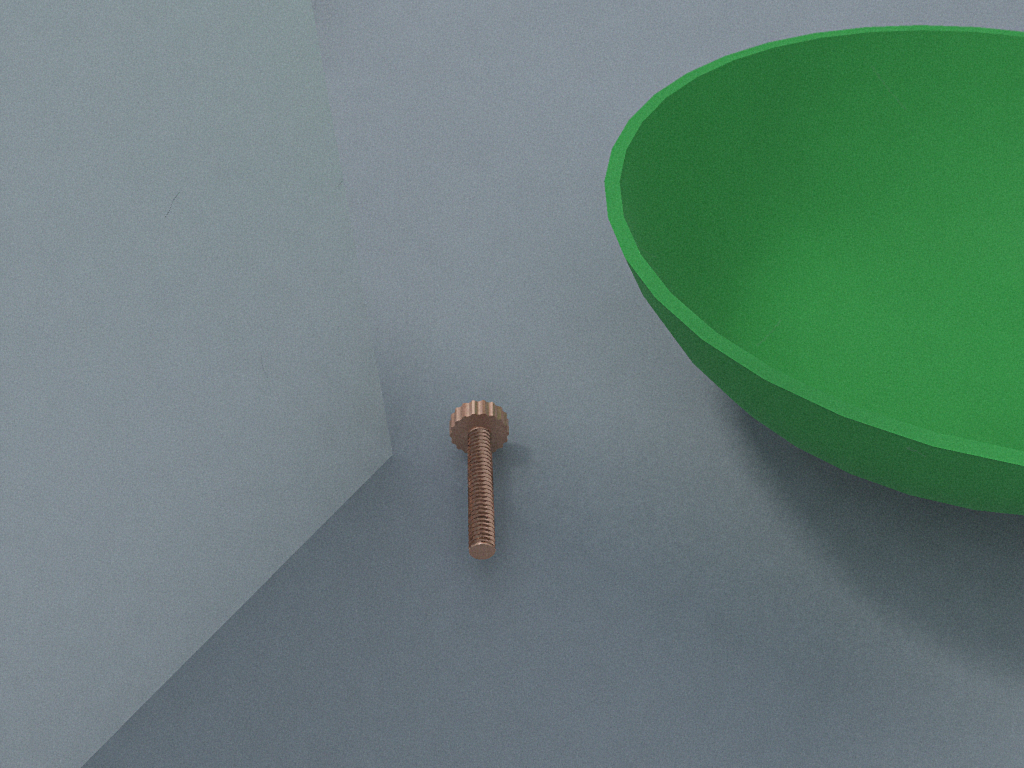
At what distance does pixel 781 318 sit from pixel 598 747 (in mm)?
111

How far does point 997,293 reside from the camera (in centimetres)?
23.2

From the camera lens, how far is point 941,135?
0.810 ft

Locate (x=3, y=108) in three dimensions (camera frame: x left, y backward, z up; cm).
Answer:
(5.6, -11.1, 3.0)

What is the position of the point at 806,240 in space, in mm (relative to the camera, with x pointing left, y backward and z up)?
(-71, -244, 35)

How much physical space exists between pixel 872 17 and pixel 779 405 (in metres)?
0.252

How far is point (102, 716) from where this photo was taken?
161 mm

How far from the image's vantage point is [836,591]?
179 mm

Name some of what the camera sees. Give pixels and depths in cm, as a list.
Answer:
- bolt (479, 441): 19.9 cm

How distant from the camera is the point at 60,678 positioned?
0.491 ft

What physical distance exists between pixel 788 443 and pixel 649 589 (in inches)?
1.86

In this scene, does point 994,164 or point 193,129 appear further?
point 994,164

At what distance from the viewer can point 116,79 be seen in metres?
0.122

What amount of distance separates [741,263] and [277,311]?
0.117 metres

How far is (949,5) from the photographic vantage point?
1.180 feet

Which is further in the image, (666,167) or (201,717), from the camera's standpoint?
(666,167)

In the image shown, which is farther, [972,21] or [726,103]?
[972,21]

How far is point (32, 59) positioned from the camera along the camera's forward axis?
112 mm
